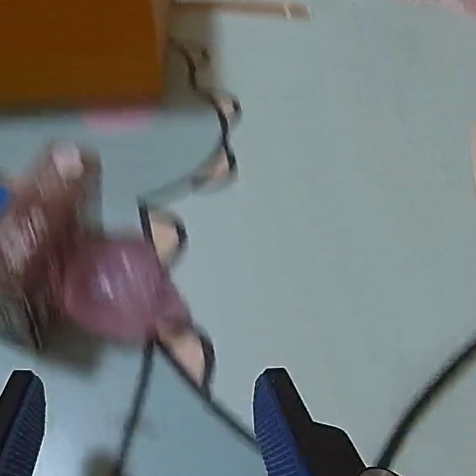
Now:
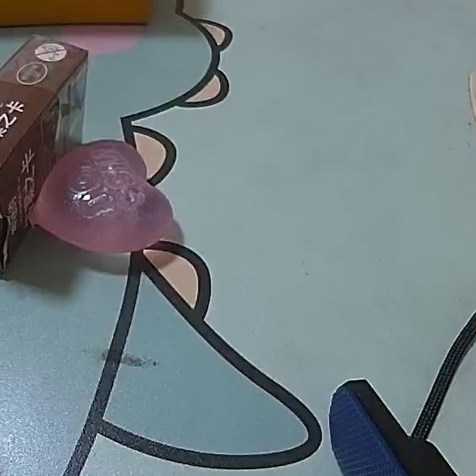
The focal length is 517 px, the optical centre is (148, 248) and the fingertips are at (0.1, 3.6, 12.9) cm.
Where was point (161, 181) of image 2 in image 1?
[173, 266]
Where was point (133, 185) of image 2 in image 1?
[145, 279]
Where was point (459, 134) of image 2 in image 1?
[456, 191]
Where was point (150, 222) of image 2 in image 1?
[160, 312]
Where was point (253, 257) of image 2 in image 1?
[254, 333]
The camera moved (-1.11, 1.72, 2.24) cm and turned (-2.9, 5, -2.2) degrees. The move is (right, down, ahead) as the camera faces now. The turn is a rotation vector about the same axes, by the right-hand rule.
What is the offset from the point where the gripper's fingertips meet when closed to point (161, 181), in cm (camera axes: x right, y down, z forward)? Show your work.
Match in image 1: (173, 266)
Lens distortion: small
Corrected for the turn = (173, 266) rotated by (2.9, -5, 2.2) degrees = (128, 240)
Parallax in y = 240 - 181 = 59 px
Pixels from centre = 240 - 248 = -8 px
Depth = (focal length * move down - pixels from centre * move ahead) / parallax = (517 * 1.72 - (-8) * 2.24) / 59 = (889.24 - (-17.92)) / 59 = 907.16 / 59 = 15.4 cm
Right of the camera = (x - centre x) * depth / focal length = (161 - 148) * 15.4 / 517 = 0.4 cm
Down from the camera = (y - centre y) * depth / focal length = (181 - 248) * 15.4 / 517 = -2.0 cm
From the fingertips = (right, down, depth) - fingertips = (0.4, -2.0, 15.4) - (0.1, 3.6, 12.9) = (0.3, -5.6, 2.5) cm
Between the fingers? no
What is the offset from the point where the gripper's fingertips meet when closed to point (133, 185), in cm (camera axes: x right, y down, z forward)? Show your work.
Match in image 1: (145, 279)
Lens distortion: small
Corrected for the turn = (145, 279) rotated by (2.9, -5, 2.2) degrees = (99, 252)
Parallax in y = 252 - 185 = 67 px
Pixels from centre = 252 - 248 = 4 px
Depth = (focal length * move down - pixels from centre * move ahead) / parallax = (517 * 1.72 - 4 * 2.24) / 67 = (889.24 - 8.96) / 67 = 880.28 / 67 = 13.1 cm
Right of the camera = (x - centre x) * depth / focal length = (133 - 148) * 13.1 / 517 = -0.4 cm
Down from the camera = (y - centre y) * depth / focal length = (185 - 248) * 13.1 / 517 = -1.6 cm
From the fingertips = (right, down, depth) - fingertips = (-0.4, -1.6, 13.1) - (0.1, 3.6, 12.9) = (-0.5, -5.2, 0.2) cm
Between the fingers? no
